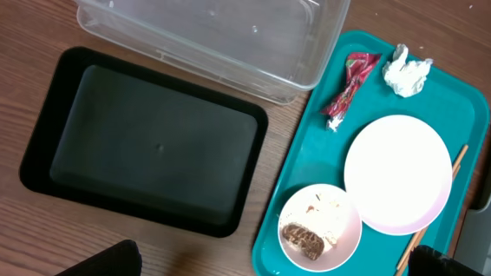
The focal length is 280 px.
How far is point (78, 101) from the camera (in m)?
0.37
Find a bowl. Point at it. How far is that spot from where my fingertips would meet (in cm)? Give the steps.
Where the fingertips would meet: at (272, 256), depth ≈ 9.5 cm
Bowl: at (345, 226), depth ≈ 41.1 cm
Forward = object depth - fingertip depth = 41.1 - 9.5 = 31.6 cm
Right of the fingertips ≈ 10.3 cm
Down from the fingertips ≈ 6.8 cm
Distance = √(forward² + right² + down²) = √(31.6² + 10.3² + 6.8²) = 33.9 cm
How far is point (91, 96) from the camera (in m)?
0.38
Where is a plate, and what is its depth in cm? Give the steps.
Position in the image: (397, 166)
Opposite edges: (398, 115), (398, 234)
Apparent size = 234 - 115 = 119 px
Actual size ≈ 18.5 cm
Distance from the camera = focal length × actual size / apparent size = 280 × 18.5 / 119 = 43.5 cm
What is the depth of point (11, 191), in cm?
35.9
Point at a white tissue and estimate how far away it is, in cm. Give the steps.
Position in the image: (405, 75)
Opposite edges: (387, 62), (424, 82)
Apparent size = √((424 - 387)² + (82 - 62)²) = 42 px
Actual size ≈ 6.6 cm
Distance from the camera = focal length × actual size / apparent size = 280 × 6.6 / 42 = 44.0 cm
